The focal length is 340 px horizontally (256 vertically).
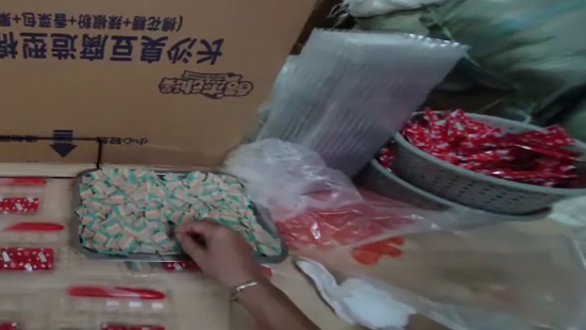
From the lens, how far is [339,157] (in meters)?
0.694

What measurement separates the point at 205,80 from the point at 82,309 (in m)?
0.441

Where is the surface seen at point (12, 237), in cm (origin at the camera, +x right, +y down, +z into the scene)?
(-36.8, 16.6, 41.9)

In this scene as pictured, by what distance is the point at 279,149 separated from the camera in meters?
0.619

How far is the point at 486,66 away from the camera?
45.35 inches

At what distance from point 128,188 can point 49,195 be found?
0.462 ft

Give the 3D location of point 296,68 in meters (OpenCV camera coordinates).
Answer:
(0.018, -0.196, 0.596)

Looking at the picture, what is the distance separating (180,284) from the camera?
49.5 cm

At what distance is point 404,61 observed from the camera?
0.572 meters

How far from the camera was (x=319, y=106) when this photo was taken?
0.600 metres

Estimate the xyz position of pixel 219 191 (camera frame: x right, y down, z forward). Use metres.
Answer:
(-0.108, 0.066, 0.631)

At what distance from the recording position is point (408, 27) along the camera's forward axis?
133.1 centimetres

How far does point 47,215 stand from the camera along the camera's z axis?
0.478m

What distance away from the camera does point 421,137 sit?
2.537ft
